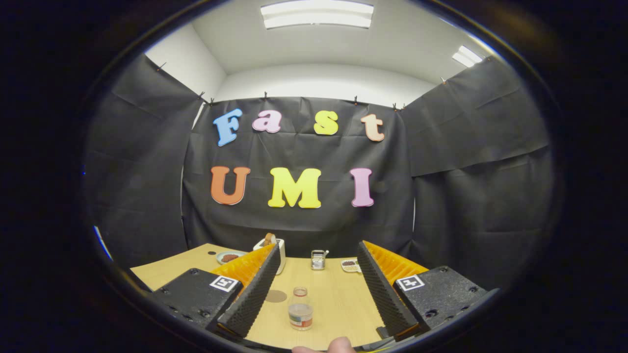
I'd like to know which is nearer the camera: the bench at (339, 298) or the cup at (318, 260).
The bench
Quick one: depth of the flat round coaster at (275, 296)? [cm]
43.2 centimetres
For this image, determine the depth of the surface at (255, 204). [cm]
100.7 centimetres
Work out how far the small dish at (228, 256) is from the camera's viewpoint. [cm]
70.8 centimetres
